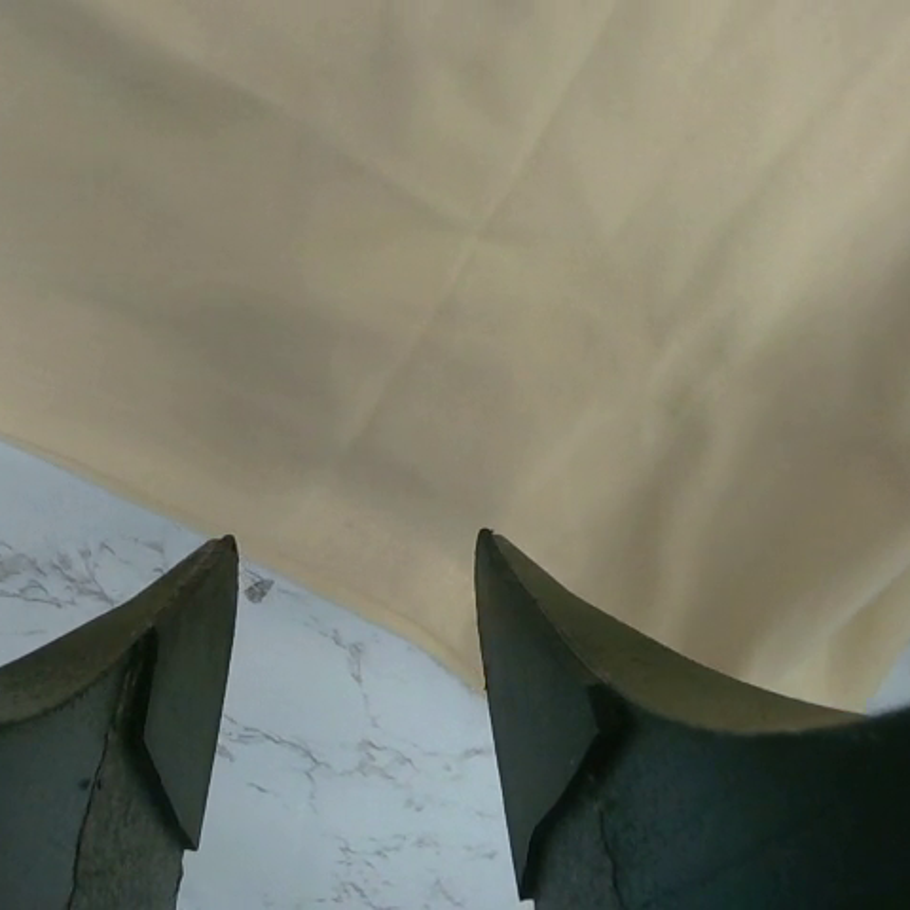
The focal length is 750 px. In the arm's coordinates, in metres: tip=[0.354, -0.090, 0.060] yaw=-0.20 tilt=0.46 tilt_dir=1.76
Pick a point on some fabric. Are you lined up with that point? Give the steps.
Fabric: at (364, 283)
Spot straight below the gripper: (389, 447)
Offset right in the image ≈ -0.006 m
Offset up in the image ≈ 0.043 m
Image right, in the arm's axes = (cos(yaw), sin(yaw)) = (cos(-0.20), sin(-0.20)) = (0.980, -0.199)
Image up, in the arm's axes = (-sin(yaw), cos(yaw)) = (0.199, 0.980)
Move = offset right × image right + offset up × image up = -0.006 × (0.980, -0.199) + 0.043 × (0.199, 0.980) = (0.003, 0.043) m
Target = tip + move = (0.354, -0.090) + (0.003, 0.043) = (0.357, -0.047) m
Distance to move = √(0.003² + 0.043²) = 0.043 m
Lined up (within 0.02 m)? 0.043 ≥ 0.02, so no
